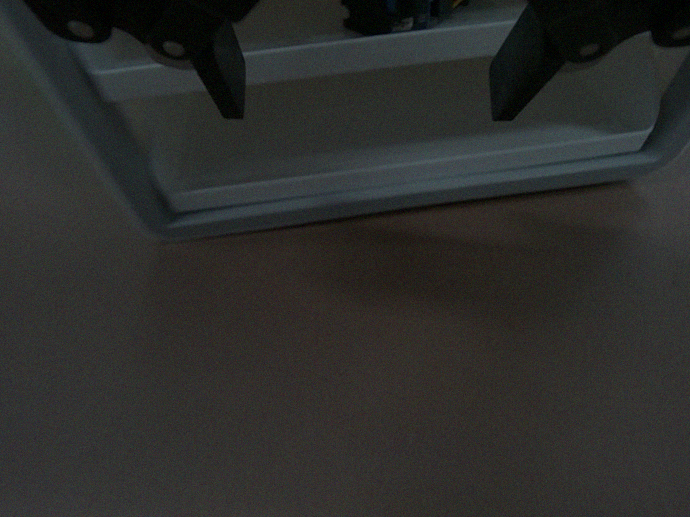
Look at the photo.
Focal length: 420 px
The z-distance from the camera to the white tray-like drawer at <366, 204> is 219 mm.
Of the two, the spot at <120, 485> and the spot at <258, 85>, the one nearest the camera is the spot at <120, 485>.
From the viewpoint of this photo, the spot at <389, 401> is 162 mm away.
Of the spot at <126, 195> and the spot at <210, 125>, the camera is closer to the spot at <126, 195>.
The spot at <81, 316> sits 193 mm from the camera.
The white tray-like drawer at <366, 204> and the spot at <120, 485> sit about 159 mm from each other.
